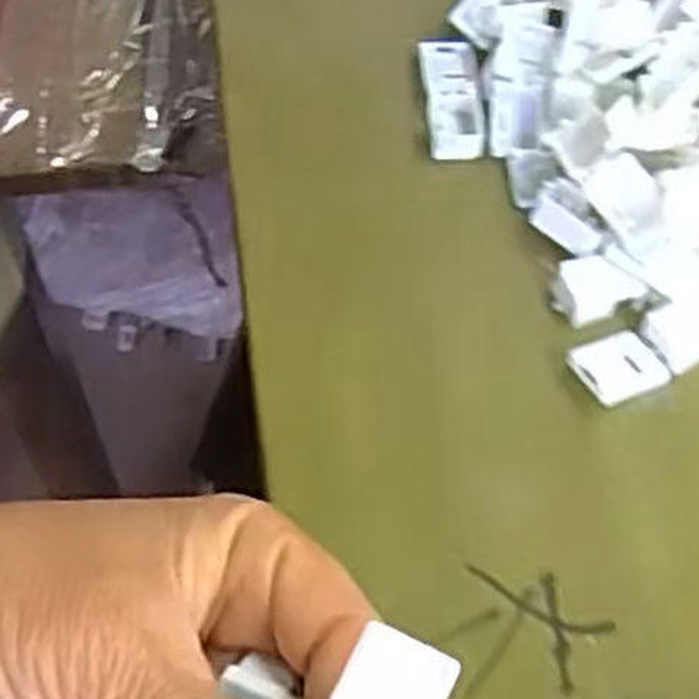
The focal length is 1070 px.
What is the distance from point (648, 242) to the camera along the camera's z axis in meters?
0.331

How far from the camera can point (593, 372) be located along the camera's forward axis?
322 mm

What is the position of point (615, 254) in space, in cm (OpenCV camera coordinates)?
(8.5, -3.0, 33.8)

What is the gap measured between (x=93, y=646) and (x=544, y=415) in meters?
0.157

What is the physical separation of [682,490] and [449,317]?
86 mm

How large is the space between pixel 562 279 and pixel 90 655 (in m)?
0.189

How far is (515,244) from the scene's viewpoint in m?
0.355

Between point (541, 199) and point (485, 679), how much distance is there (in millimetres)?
148

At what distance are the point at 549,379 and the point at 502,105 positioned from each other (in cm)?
10.8

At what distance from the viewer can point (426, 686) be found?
0.200m

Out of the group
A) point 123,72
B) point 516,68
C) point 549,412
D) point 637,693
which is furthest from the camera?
point 123,72

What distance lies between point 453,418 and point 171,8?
256 mm

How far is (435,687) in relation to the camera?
0.658ft

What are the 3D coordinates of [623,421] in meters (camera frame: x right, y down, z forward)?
(0.082, 0.021, 0.320)

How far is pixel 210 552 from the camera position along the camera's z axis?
24.0 centimetres

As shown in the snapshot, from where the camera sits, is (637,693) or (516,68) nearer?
(637,693)

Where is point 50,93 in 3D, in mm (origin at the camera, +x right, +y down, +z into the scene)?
(-129, -111, 460)

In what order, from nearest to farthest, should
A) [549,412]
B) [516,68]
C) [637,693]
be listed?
1. [637,693]
2. [549,412]
3. [516,68]

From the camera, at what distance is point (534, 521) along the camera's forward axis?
1.011 feet

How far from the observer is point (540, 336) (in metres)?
0.336

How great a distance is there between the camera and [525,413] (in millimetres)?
323

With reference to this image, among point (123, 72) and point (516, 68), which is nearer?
point (516, 68)
